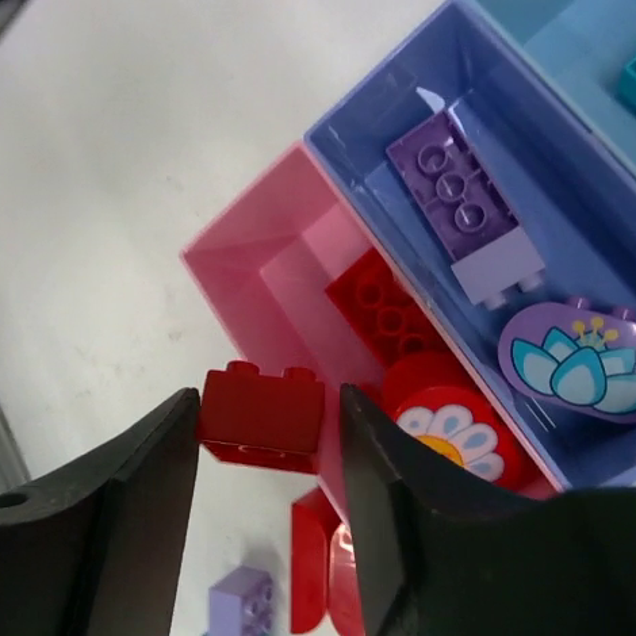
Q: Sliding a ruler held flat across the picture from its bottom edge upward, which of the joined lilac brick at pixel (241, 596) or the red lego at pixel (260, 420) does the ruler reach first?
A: The joined lilac brick
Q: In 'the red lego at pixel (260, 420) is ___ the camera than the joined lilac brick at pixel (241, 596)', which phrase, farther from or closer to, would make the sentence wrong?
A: Farther from
